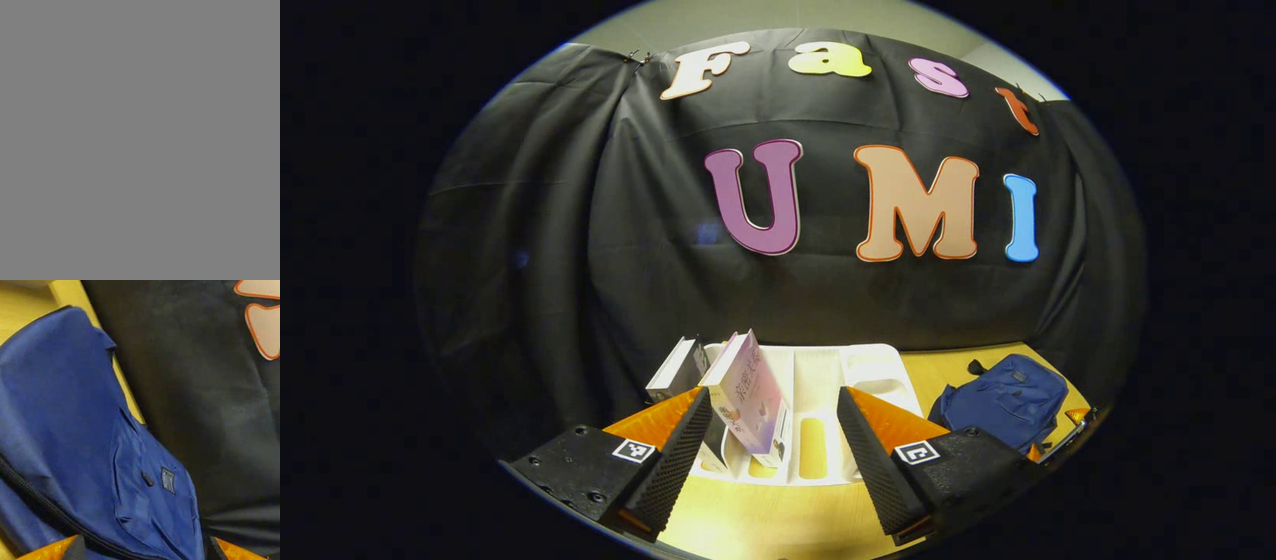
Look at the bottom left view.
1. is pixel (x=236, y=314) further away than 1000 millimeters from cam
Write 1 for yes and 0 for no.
0
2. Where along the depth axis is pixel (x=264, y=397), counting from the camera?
59.0 centimeters
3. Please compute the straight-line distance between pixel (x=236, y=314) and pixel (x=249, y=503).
60.4 centimeters
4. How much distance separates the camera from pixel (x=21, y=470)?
14.3 centimeters
